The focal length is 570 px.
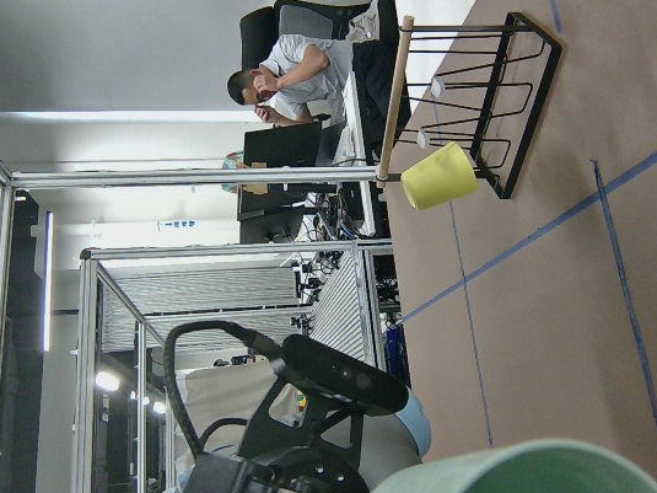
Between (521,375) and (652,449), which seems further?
(521,375)

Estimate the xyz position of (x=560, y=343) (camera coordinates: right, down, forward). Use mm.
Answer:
(292, 122, 719)

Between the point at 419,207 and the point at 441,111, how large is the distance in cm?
36.1

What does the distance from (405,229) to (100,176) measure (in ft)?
2.458

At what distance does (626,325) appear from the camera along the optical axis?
1.955 feet

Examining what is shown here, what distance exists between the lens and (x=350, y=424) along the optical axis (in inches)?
14.25

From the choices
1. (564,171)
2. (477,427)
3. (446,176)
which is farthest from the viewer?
(477,427)

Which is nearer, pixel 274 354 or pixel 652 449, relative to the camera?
pixel 274 354

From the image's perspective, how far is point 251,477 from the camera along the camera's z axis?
234 millimetres

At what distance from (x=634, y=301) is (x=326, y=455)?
405 millimetres

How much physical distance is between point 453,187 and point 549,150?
0.413ft

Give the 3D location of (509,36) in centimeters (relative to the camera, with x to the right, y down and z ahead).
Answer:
(25.3, -29.5, 79.7)

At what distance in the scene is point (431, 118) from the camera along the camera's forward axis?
1.123 meters

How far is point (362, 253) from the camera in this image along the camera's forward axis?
204.1 centimetres

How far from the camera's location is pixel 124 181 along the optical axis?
1.387 metres

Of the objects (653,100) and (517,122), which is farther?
(517,122)

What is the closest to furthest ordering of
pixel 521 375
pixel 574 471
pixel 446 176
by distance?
pixel 574 471
pixel 446 176
pixel 521 375

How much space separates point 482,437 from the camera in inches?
38.01

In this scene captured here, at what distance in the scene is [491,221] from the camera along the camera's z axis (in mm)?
885

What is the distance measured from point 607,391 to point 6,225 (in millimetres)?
1206

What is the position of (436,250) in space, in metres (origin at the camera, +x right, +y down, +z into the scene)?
(0.216, 0.007, 1.136)

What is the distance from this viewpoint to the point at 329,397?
356 mm

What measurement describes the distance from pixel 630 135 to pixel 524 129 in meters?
0.193
